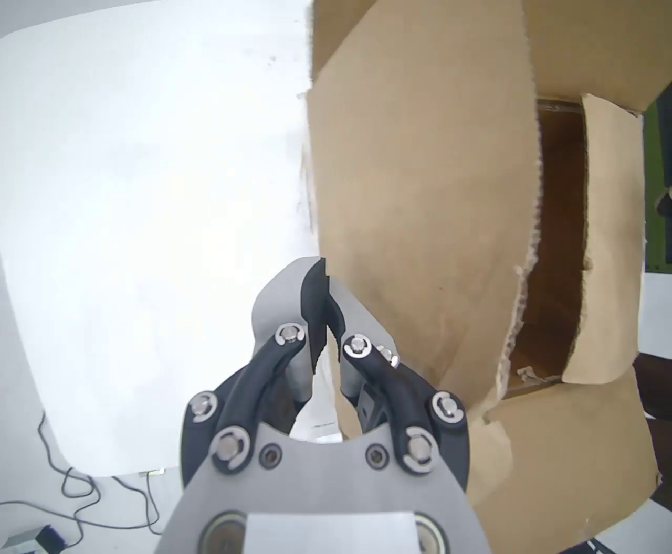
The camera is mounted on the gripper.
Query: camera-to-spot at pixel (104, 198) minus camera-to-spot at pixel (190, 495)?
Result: roughly 23.9 cm
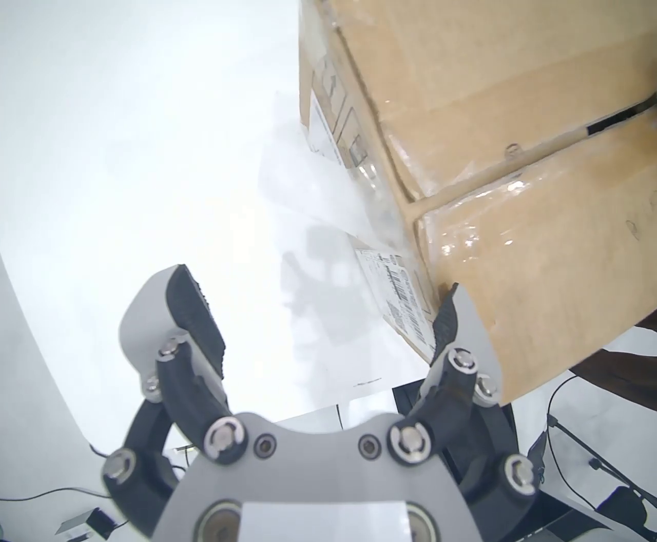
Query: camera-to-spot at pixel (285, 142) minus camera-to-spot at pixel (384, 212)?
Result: roughly 12.3 cm
